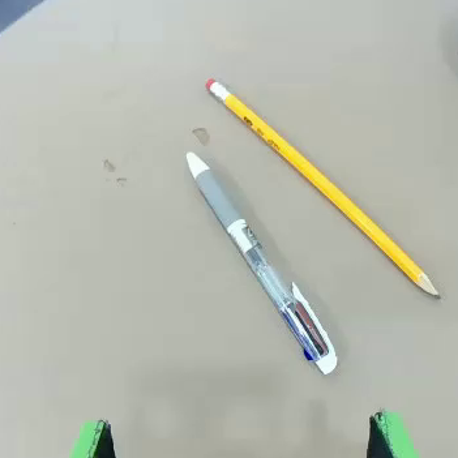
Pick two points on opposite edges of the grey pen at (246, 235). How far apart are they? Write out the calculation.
Real span ≈ 14.0 cm
Opposite edges: (195, 154), (332, 368)
Span in the image = √((332 - 195)² + (368 - 154)²) = 254 px
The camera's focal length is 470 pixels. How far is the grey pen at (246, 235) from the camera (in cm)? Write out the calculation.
Distance = focal length · real span / span in the image = 470 · 14.0 / 254 = 25.9 cm
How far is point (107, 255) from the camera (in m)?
0.27
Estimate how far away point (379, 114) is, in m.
0.25
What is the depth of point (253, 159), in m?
0.26
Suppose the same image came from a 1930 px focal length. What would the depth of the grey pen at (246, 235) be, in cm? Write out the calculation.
Distance = focal length · real span / span in the image = 1930 · 14.0 / 254 = 106.4 cm
